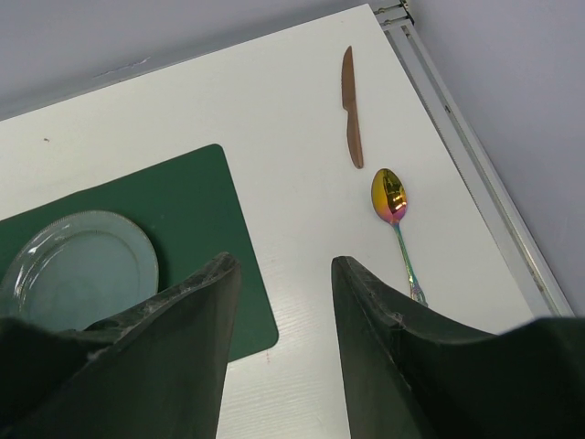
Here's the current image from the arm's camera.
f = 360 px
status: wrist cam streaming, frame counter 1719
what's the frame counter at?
The frame counter is at 1719.
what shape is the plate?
The plate is round.
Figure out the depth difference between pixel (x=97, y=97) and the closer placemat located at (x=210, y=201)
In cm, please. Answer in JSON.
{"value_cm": 10.0}
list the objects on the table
A plate, a green mat, a knife and a spoon.
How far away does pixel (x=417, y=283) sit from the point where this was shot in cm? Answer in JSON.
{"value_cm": 42.5}
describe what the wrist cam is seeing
A white table seen from above with a clear plate on a green mat, a brown knife and a shiny multicoloured spoon, with two dark gripper fingers in the foreground.
